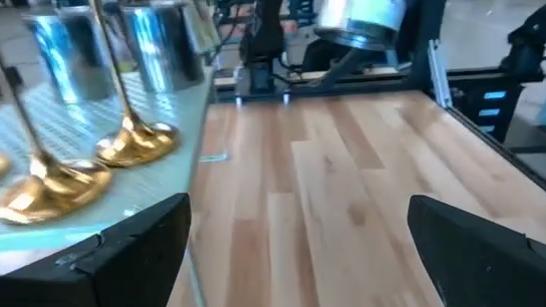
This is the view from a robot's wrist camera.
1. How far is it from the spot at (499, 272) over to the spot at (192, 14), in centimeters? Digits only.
37.2
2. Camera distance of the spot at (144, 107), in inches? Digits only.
13.7
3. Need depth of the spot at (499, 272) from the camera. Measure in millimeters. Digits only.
70
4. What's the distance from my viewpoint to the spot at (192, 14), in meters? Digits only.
0.363
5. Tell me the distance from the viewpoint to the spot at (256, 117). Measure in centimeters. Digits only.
69.0
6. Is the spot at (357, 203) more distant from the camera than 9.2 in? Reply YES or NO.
YES
